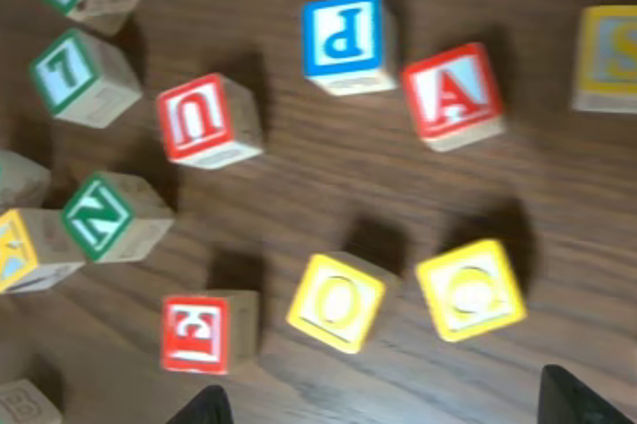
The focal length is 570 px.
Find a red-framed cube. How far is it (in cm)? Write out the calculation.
Location: (451, 80)
Edge pixels: (412, 112), (497, 84)
Size in the image = √((497 - 412)² + (112 - 84)²) = 89 px
Actual size ≈ 3.2 cm
Distance from the camera = focal length × actual size / size in the image = 570 × 3.2 / 89 = 20.5 cm
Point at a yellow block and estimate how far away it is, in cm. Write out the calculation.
Location: (467, 278)
Edge pixels: (428, 306), (512, 276)
Size in the image = √((512 - 428)² + (306 - 276)²) = 89 px
Actual size ≈ 3.1 cm
Distance from the camera = focal length × actual size / size in the image = 570 × 3.1 / 89 = 19.9 cm
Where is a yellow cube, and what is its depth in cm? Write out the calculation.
Location: (630, 50)
Edge pixels: (626, 113), (631, 8)
Size in the image = √((631 - 626)² + (113 - 8)²) = 105 px
Actual size ≈ 3.6 cm
Distance from the camera = focal length × actual size / size in the image = 570 × 3.6 / 105 = 19.5 cm
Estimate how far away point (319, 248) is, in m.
0.25
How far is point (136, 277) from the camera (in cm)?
27.3
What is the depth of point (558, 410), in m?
0.08
